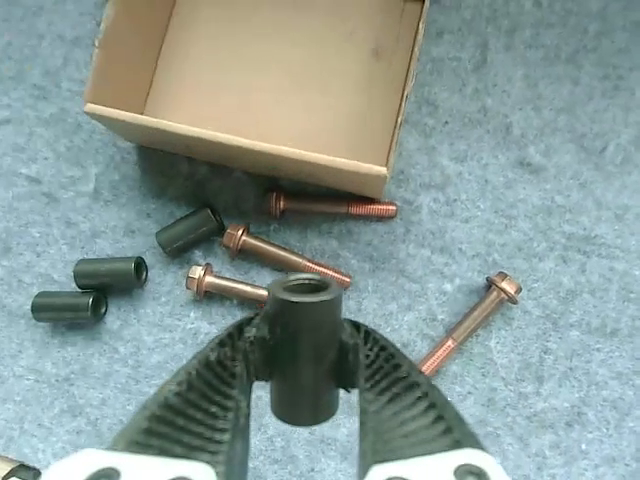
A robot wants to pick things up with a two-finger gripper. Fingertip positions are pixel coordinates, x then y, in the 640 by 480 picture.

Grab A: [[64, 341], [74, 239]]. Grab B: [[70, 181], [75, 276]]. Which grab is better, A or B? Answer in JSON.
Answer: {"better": "A", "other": "finger_hits_object"}

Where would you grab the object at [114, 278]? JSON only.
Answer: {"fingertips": [[95, 241], [97, 339]]}

